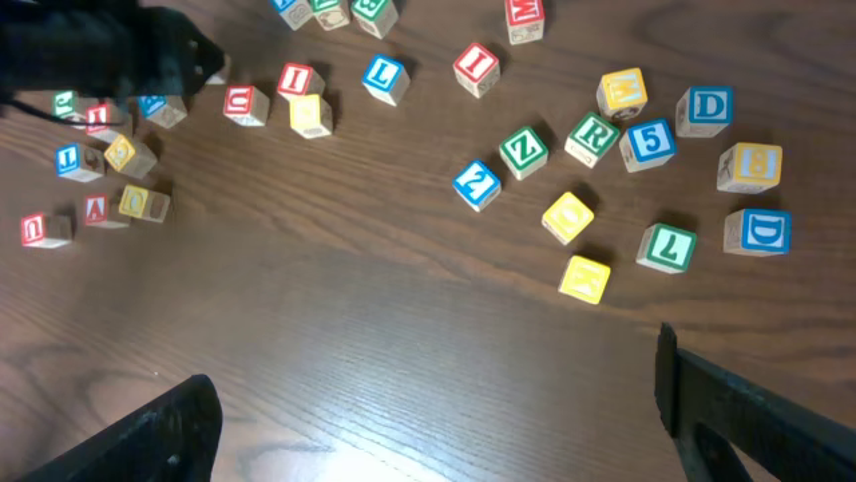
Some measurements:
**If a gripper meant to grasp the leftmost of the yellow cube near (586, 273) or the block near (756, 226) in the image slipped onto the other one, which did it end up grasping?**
The block

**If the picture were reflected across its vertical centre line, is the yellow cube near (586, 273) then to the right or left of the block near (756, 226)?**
Right

